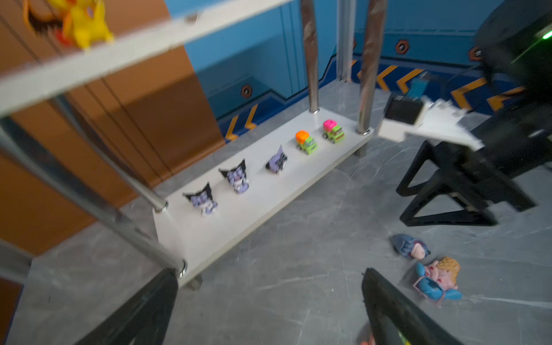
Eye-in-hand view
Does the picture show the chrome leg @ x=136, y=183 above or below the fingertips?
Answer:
above
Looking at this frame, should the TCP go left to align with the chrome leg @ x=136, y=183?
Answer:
yes
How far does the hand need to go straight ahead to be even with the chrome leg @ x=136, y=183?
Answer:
25.2 centimeters
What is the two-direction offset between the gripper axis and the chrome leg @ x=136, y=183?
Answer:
left by 25.1 centimeters / down by 10.0 centimeters
